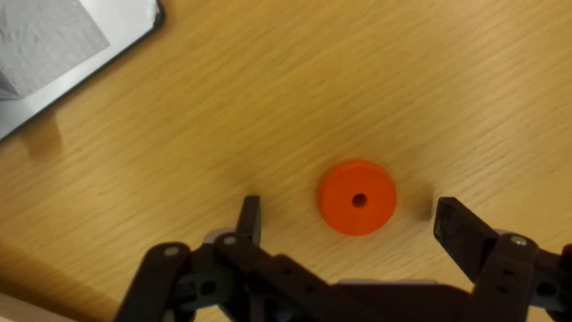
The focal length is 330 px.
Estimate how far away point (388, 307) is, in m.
0.087
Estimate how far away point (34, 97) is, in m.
0.133
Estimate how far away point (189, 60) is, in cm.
13.7
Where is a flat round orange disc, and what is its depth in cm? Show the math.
Location: (356, 216)
Edges: (319, 212), (394, 183)
Size in pixels = √((394 - 319)² + (212 - 183)²) = 80 px
Real size ≈ 3.5 cm
Distance = focal length × real size / size in pixels = 330 × 3.5 / 80 = 14.4 cm
